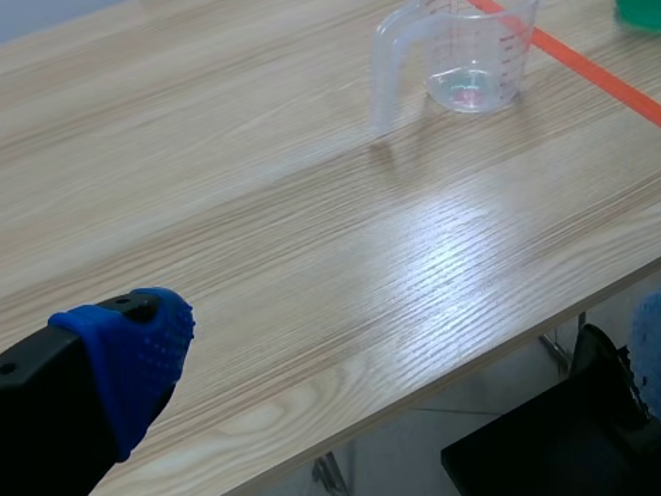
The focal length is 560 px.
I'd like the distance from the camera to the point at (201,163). 0.446 m.
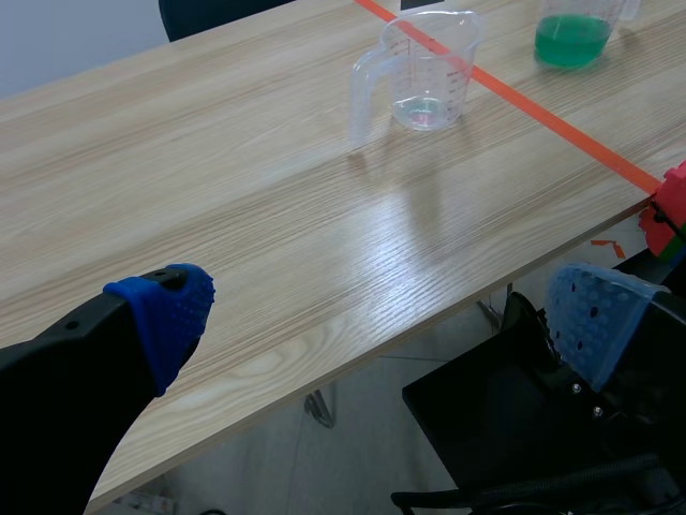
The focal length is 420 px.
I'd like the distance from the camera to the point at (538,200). 0.361 m.
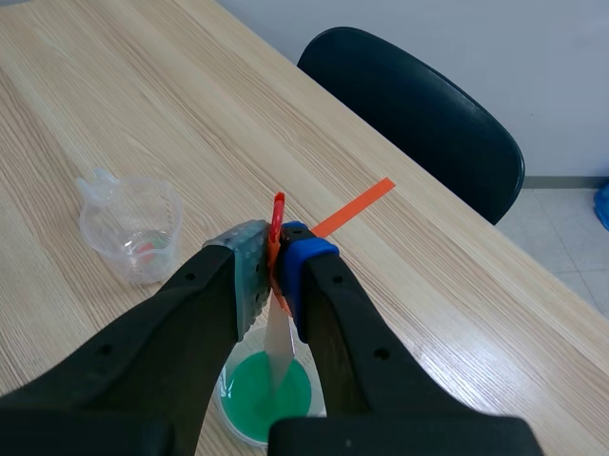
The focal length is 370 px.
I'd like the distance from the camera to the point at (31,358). 0.351 m.
